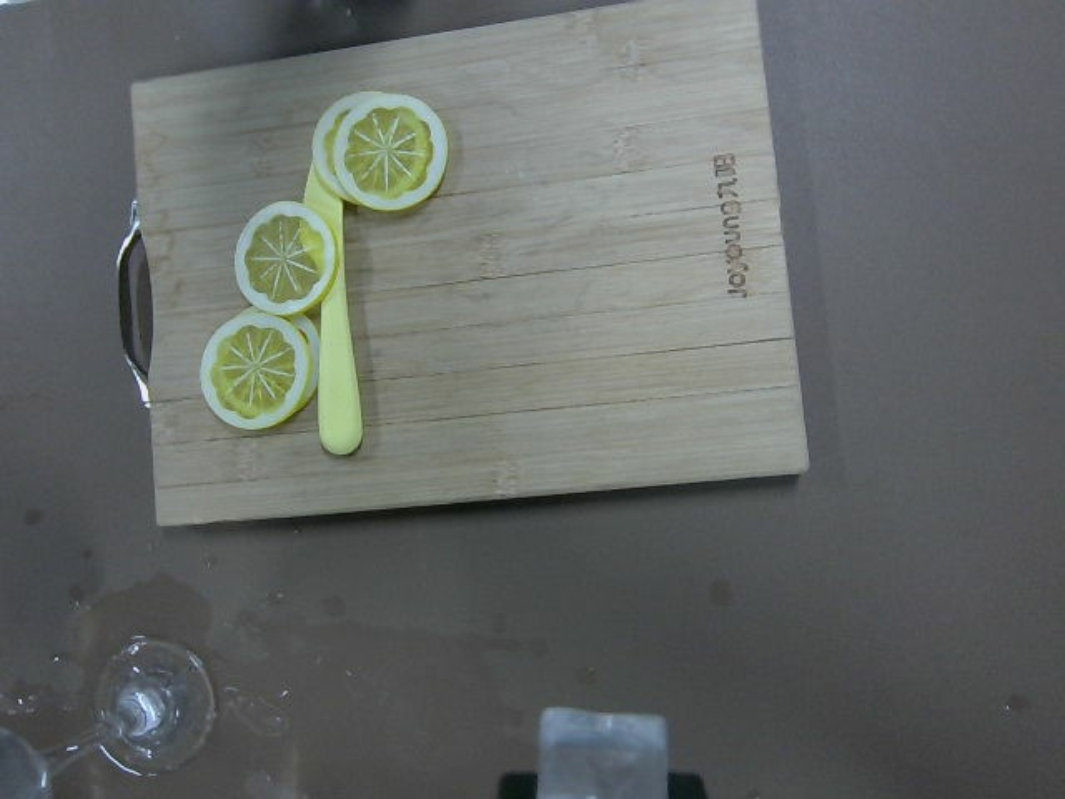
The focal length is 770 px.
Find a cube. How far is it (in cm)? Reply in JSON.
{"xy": [603, 751], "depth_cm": 14.9}
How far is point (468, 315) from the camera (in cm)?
38.4
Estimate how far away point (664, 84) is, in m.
0.38
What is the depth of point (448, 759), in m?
0.39
